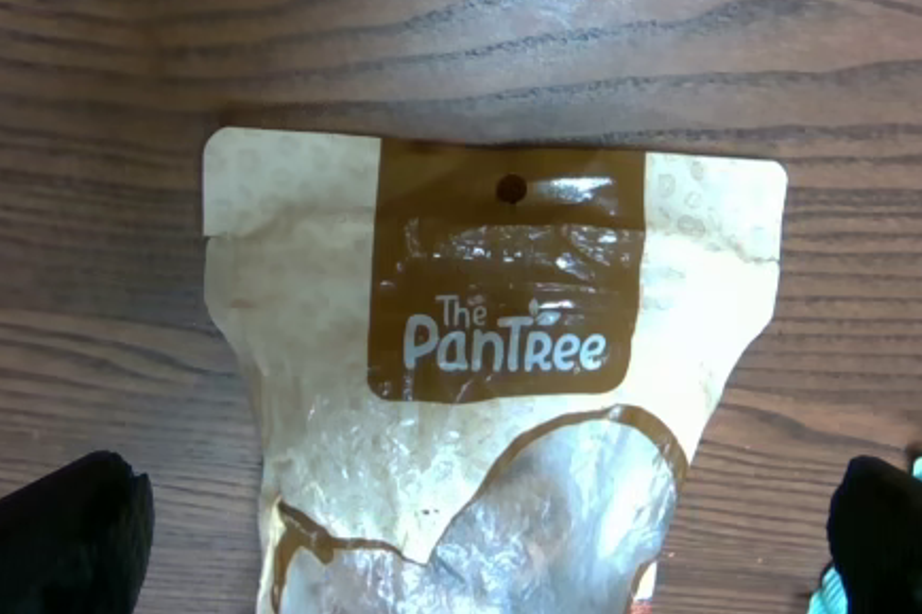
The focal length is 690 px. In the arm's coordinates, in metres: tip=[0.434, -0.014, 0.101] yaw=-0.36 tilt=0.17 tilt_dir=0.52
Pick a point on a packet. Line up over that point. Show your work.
Packet: pixel (491, 304)
Going straight down, the gripper lands at: (429, 281)
Gap right in the image ≈ 0.015 m
Gap up in the image ≈ -0.006 m
Image right, in the arm's axes = (cos(yaw), sin(yaw)) = (cos(-0.36), sin(-0.36)) = (0.936, -0.352)
Image up, in the arm's axes = (-sin(yaw), cos(yaw)) = (0.352, 0.936)
Move = gap right × image right + gap up × image up = 0.015 × (0.936, -0.352) + (-0.006) × (0.352, 0.936) = (0.012, -0.011) m
Target = tip + move = (0.434, -0.014) + (0.012, -0.011) = (0.446, -0.025) m
Distance to move = √(0.012² + (-0.011)²) = 0.016 m
Lined up before moving (within 0.02 m)? 0.016 < 0.02, so yes
